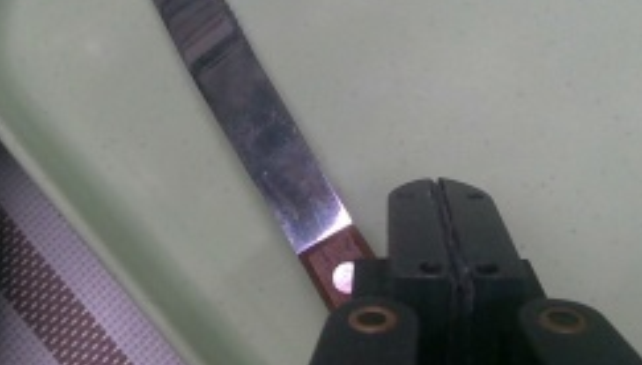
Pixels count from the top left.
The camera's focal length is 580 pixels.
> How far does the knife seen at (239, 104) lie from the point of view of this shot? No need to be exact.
13 cm
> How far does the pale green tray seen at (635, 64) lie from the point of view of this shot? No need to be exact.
12 cm
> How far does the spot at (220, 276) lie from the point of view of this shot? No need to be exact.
12 cm
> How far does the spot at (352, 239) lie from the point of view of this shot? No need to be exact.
10 cm
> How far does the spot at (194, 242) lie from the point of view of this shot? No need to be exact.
13 cm
